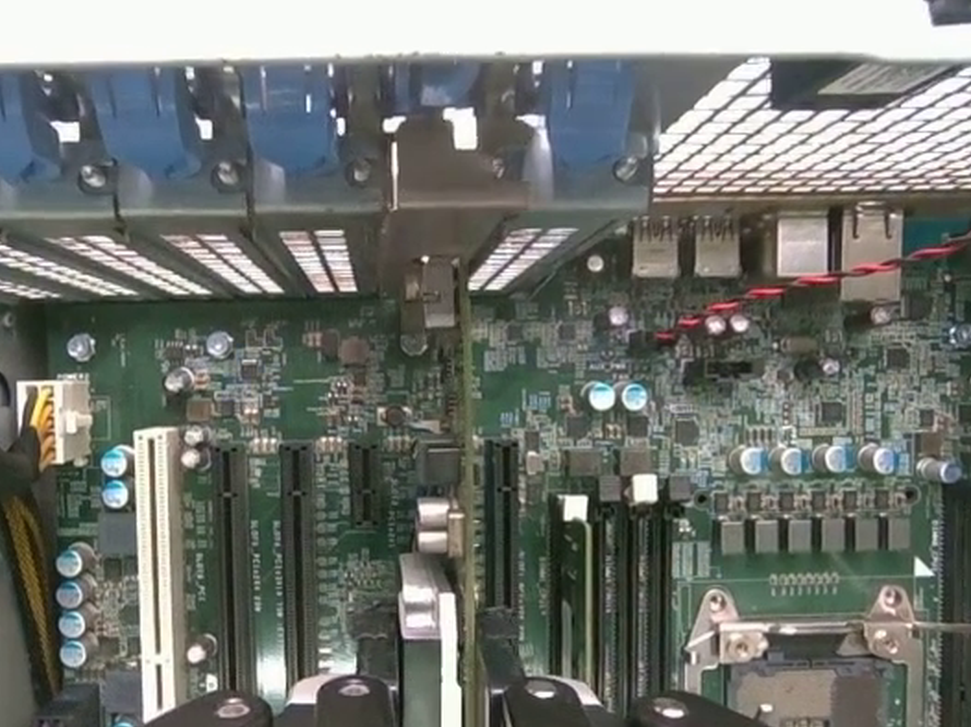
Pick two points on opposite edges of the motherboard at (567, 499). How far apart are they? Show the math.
Physical size ≈ 26.7 cm
Edge pixels: (86, 466), (942, 526)
Apparent size = sqrt((942 - 86)^2 + (526 - 466)^2) = 858 px
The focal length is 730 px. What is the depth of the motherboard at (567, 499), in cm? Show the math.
Depth = focal length * physical size / apparent size = 730 * 26.7 / 858 = 22.7 cm
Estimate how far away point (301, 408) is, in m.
0.221
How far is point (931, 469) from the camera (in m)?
0.224
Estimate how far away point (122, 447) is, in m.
0.217
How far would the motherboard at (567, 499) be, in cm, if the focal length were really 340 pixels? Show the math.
Depth = focal length * physical size / apparent size = 340 * 26.7 / 858 = 10.6 cm
